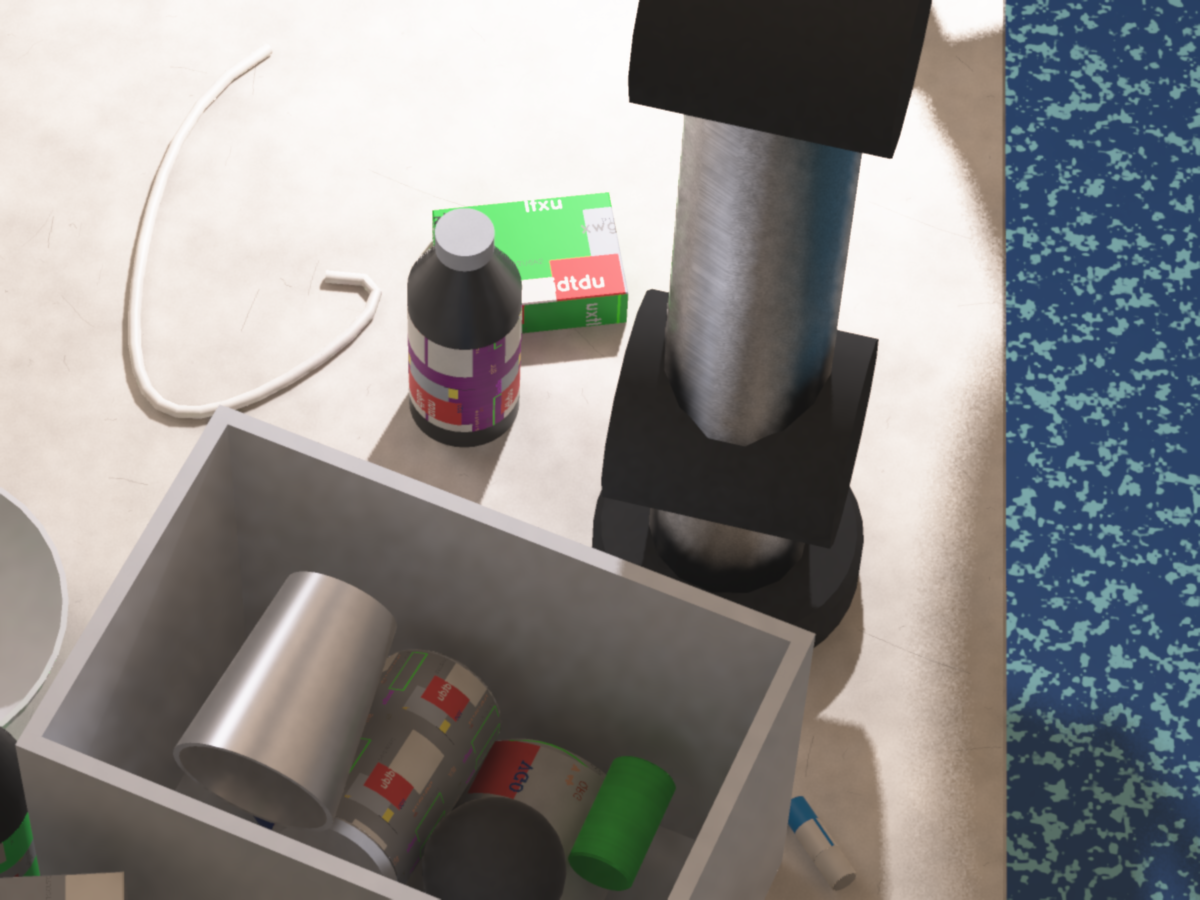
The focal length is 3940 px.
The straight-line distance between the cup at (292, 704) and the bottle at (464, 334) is 0.31 m.
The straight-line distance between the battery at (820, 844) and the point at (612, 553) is 0.19 m.
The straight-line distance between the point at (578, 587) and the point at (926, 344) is 0.39 m.
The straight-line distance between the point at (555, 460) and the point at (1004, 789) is 0.30 m.
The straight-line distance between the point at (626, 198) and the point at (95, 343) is 0.31 m.
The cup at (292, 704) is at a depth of 1.76 m.
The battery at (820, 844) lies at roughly 1.95 m from the camera.
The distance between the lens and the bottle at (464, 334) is 2.01 m.
